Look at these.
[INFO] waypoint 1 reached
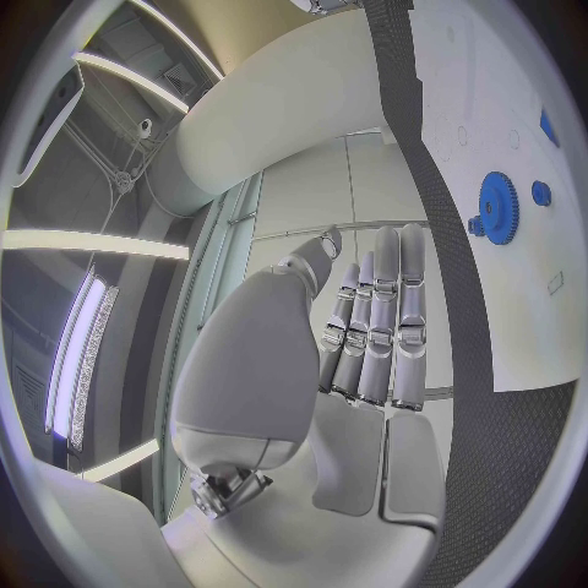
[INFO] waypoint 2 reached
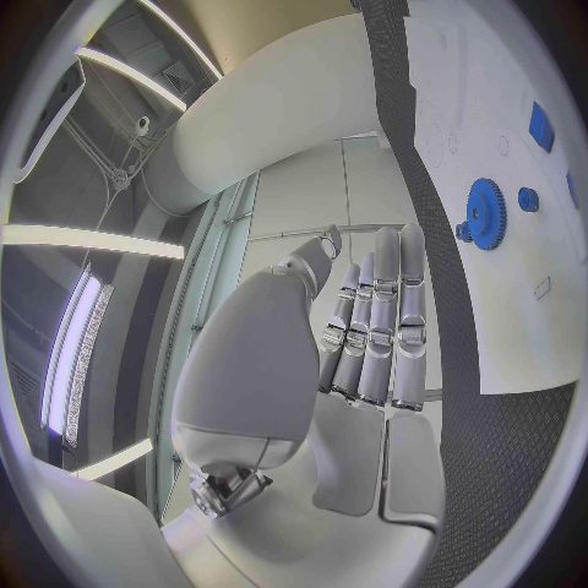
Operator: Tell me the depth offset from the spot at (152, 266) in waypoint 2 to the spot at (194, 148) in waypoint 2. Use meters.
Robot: -0.35
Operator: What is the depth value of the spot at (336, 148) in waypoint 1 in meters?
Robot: 1.48
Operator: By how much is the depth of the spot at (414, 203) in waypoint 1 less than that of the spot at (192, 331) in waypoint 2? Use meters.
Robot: 0.61
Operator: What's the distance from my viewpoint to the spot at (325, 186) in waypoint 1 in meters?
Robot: 1.43
